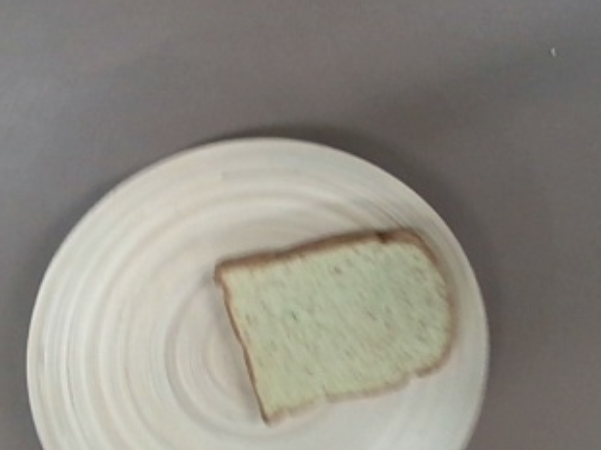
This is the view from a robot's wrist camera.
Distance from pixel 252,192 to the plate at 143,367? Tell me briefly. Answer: Looks like 5.5 inches.
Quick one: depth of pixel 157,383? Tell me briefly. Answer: Roughly 20.0 inches.
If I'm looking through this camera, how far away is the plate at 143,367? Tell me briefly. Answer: Depth: 19.8 inches.
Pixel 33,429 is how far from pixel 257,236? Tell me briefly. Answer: Straight line: 8.2 inches.
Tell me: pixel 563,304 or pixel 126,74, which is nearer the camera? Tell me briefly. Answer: Pixel 126,74, I think.
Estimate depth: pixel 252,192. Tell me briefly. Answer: About 19.0 inches from the camera.
